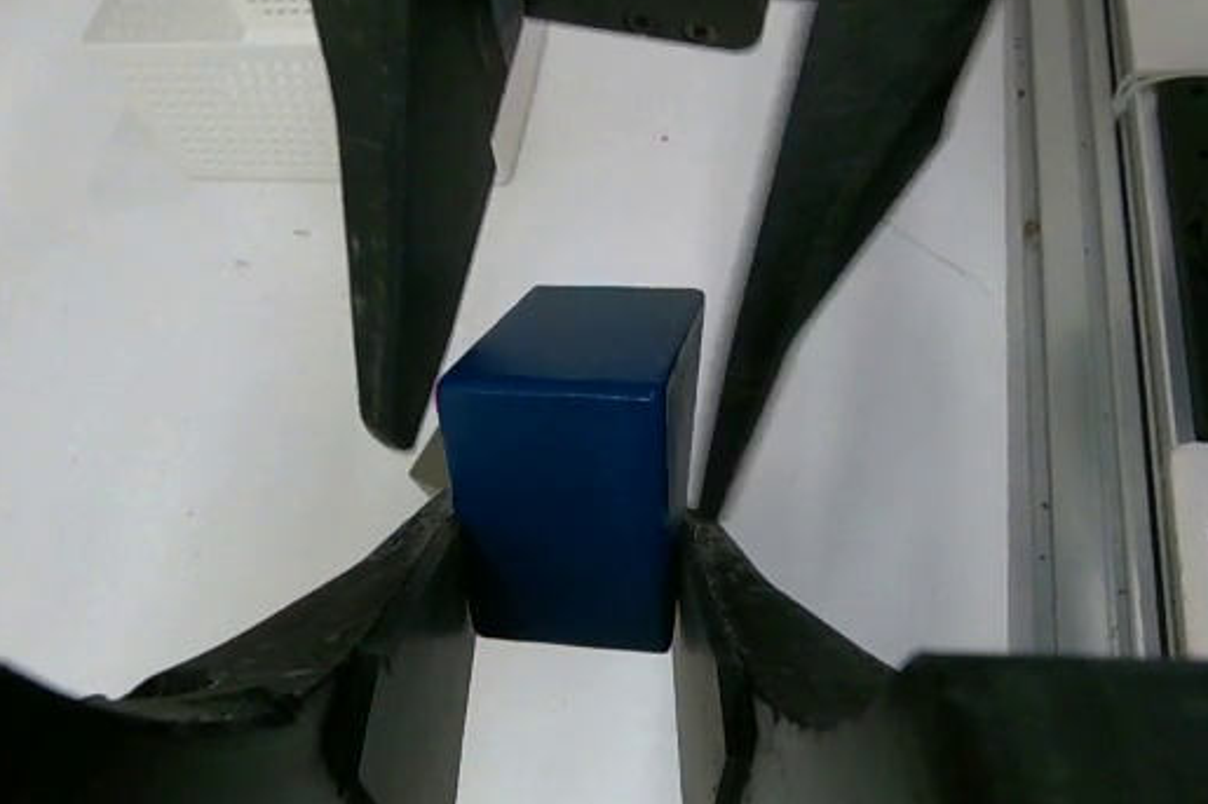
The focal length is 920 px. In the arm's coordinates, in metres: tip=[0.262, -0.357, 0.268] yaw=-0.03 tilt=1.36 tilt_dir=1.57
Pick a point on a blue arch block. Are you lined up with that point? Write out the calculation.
Blue arch block: at (568, 411)
Going straight down, the gripper lands at: (574, 523)
Gap right in the picture ≈ 0.006 m
Gap up in the picture ≈ 0.000 m
Picture right, in the arm's axes = (cos(yaw), sin(yaw)) = (cos(-0.03), sin(-0.03)) = (1.000, -0.030)
Picture up, in the arm's axes = (-sin(yaw), cos(yaw)) = (0.030, 1.000)
Move = gap right × picture right + gap up × picture up = 0.006 × (1.000, -0.030) + 0.000 × (0.030, 1.000) = (0.006, 0.000) m
New position = tip + move = (0.262, -0.357) + (0.006, 0.000) = (0.268, -0.357) m
Distance to move = √(0.006² + 0.000²) = 0.006 m
Lined up (within 0.02 m)? 0.006 < 0.02, so yes
